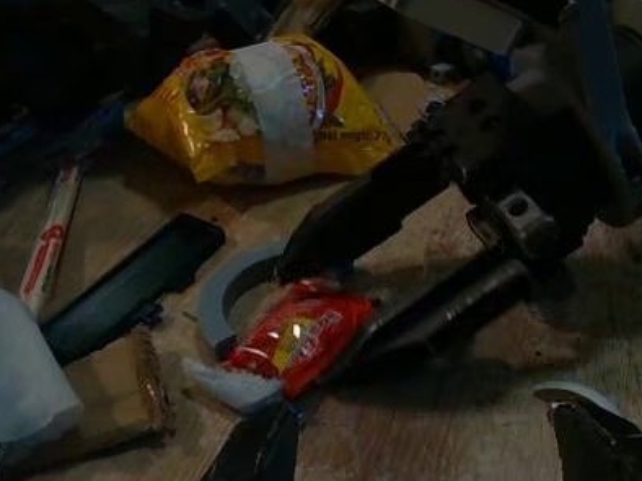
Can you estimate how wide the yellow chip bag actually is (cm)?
6.3 centimetres
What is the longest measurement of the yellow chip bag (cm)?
11.2 centimetres
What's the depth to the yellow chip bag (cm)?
28.7 centimetres
